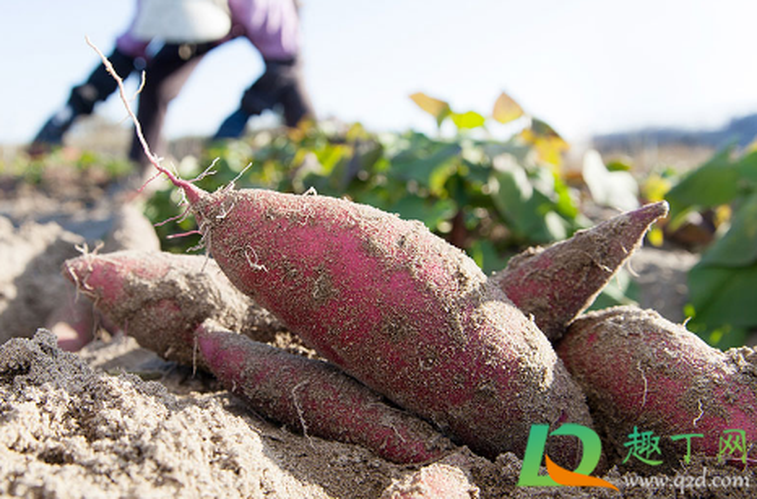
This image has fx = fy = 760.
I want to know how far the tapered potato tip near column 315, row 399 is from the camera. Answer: 322 millimetres.
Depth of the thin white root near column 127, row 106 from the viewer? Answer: 304 millimetres.
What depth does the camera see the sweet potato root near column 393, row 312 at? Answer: 298 millimetres.
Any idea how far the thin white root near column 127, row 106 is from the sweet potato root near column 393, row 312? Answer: 135 millimetres.
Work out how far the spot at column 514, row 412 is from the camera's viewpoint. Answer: 303 millimetres.
